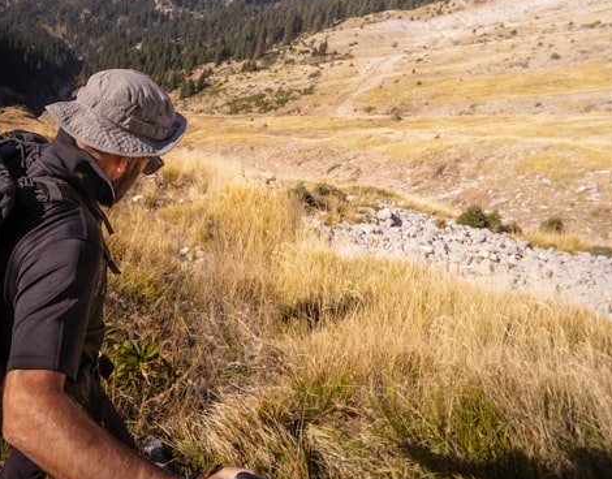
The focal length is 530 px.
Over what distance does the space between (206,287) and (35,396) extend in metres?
3.05

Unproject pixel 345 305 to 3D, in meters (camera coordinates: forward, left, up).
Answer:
(4.73, -0.37, -0.56)

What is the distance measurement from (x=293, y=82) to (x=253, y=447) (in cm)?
7877

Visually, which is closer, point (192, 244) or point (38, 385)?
point (38, 385)

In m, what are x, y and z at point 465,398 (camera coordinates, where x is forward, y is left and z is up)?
(2.99, -0.90, -0.88)

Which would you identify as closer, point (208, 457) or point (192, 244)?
point (208, 457)

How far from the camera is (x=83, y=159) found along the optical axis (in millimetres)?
2006

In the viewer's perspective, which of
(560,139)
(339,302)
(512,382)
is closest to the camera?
(512,382)

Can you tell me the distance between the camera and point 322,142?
35.6 metres

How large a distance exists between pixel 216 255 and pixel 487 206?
58.9 feet

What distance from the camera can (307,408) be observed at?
306cm

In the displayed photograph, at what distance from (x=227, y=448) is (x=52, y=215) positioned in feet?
4.81

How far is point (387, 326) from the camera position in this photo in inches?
151

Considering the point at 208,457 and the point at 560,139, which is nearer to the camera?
the point at 208,457

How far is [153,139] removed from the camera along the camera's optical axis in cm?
221

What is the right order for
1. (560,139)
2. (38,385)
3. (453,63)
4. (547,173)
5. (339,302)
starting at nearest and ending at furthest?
(38,385), (339,302), (547,173), (560,139), (453,63)

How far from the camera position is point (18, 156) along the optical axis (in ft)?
6.79

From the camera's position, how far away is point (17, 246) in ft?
5.54

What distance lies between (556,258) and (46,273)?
1221 cm

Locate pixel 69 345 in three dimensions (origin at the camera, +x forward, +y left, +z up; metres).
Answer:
(1.52, 0.64, -0.29)

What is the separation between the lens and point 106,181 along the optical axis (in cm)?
205

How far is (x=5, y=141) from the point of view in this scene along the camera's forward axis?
7.29 feet

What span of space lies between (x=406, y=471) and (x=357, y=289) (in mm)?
2504
